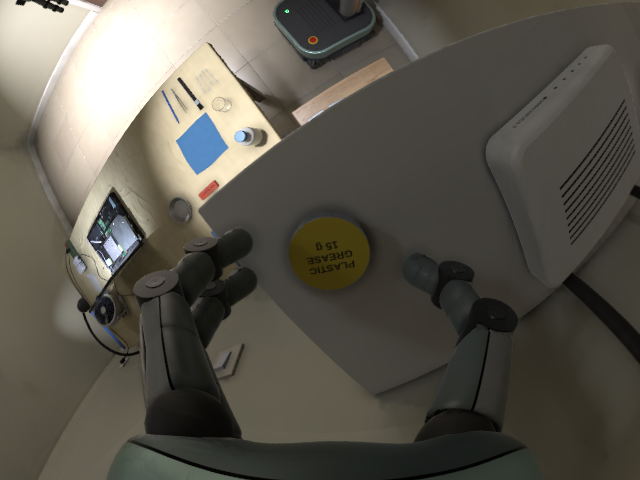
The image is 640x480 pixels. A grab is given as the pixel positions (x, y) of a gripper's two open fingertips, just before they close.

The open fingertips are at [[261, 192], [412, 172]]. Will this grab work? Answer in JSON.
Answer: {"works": false, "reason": "misses"}

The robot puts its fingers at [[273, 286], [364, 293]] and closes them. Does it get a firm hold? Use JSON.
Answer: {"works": false, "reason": "slips"}

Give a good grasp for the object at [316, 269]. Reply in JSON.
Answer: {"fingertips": [[273, 246], [383, 247]]}

